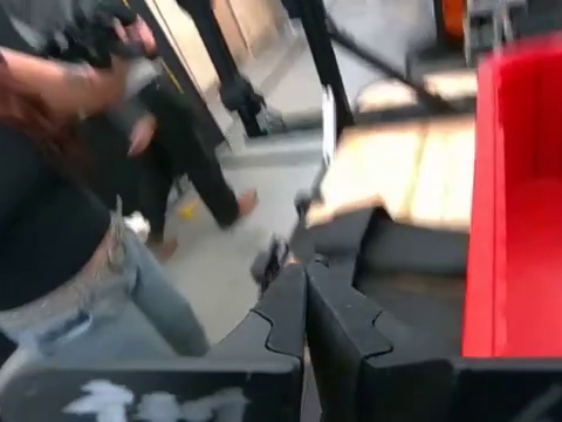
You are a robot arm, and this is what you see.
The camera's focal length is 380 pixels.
| lateral gap from the jaws to the bin at (550, 308) (meters) | right: 0.306 |
| forward end effector travel left to the bin at (550, 308) (meters) | 0.259 |
